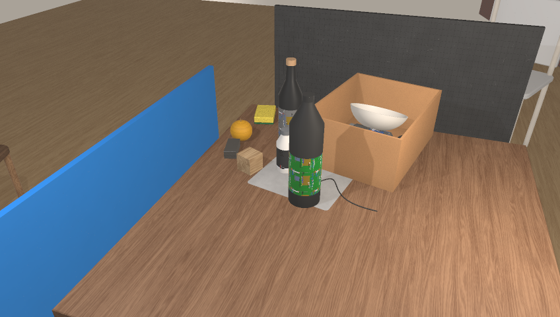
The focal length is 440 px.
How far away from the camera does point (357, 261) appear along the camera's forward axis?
100.9cm

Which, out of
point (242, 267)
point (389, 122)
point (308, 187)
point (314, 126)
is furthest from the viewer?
point (389, 122)

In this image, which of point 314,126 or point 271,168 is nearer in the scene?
point 314,126

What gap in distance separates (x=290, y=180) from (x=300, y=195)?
4.6 cm

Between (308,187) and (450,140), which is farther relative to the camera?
(450,140)

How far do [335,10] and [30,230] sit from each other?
1.333 metres

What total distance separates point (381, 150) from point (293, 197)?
0.273 meters

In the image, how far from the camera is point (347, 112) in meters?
1.579

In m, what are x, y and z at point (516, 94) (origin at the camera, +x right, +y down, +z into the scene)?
(0.911, -0.246, 1.687)

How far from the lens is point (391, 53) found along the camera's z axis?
176.7 cm

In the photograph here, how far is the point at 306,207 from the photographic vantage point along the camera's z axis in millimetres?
1174

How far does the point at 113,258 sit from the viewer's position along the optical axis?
1013 millimetres

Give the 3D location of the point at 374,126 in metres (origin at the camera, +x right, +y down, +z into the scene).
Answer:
(0.292, -0.099, 1.347)

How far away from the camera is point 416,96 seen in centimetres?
148.9

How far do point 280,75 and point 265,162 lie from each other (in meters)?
0.723

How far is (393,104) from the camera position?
1546 millimetres

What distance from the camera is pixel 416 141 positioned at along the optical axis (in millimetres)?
1318
